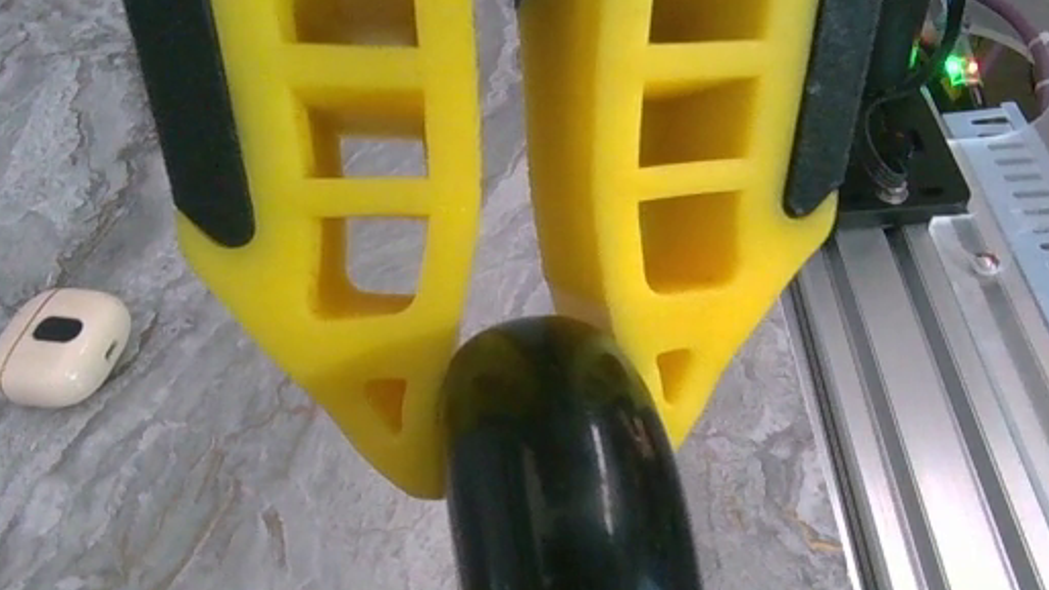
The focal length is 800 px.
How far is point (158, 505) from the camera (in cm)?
29.3
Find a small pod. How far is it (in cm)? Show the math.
Pixel: (60, 346)
Edge pixels: (23, 405), (96, 289)
Size in the image = √((96 - 23)² + (405 - 289)²) = 137 px
Real size ≈ 5.3 cm
Distance from the camera = focal length · real size / size in the image = 800 · 5.3 / 137 = 30.9 cm
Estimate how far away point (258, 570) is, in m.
0.276
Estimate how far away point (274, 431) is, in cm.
30.9
